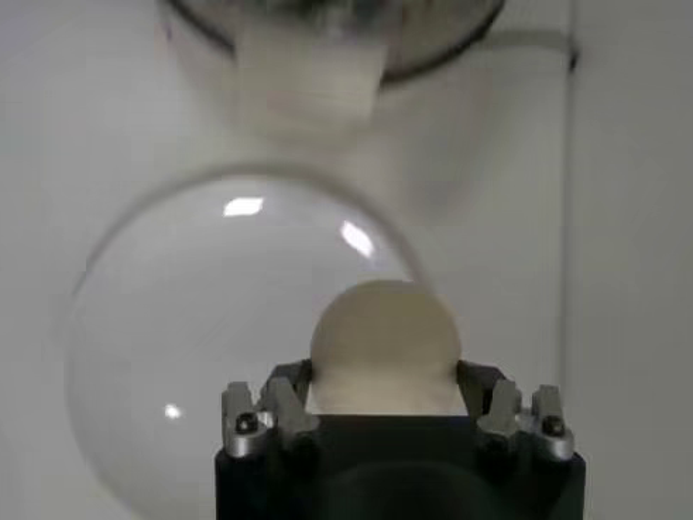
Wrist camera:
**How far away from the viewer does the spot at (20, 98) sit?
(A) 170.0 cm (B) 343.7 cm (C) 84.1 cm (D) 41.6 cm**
D

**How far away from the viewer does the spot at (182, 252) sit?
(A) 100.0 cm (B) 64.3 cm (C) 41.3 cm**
C

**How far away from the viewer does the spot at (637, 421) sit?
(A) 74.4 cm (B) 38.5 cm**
B

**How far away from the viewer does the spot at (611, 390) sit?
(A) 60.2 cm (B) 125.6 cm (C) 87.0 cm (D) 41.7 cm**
D

